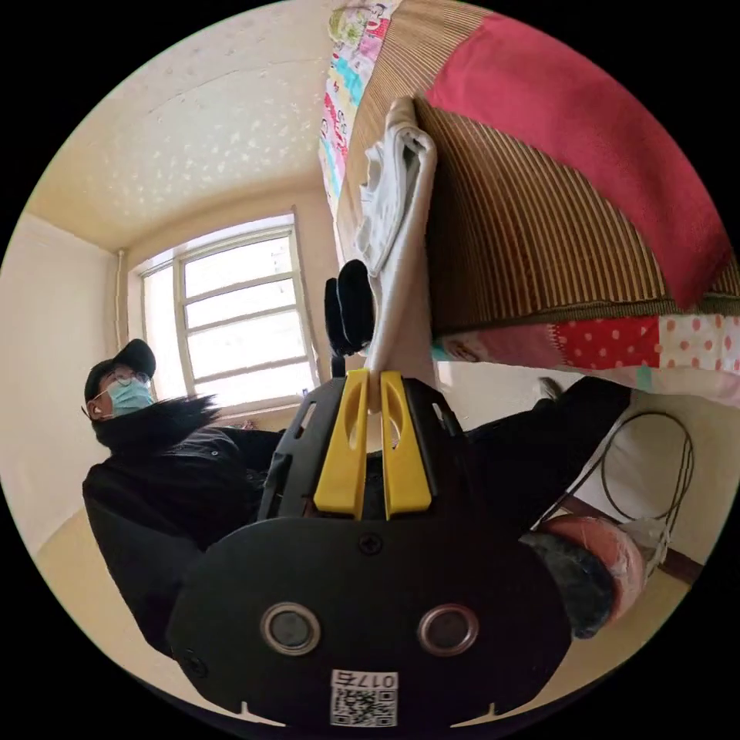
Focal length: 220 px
range to point (285, 539) - 44 mm
range to point (422, 472) - 68 mm
range to point (240, 539) - 42 mm
range to point (408, 556) - 42 mm
range to point (390, 574) - 38 mm
range to point (414, 483) - 65 mm
lens-to-point (303, 531) distance - 46 mm
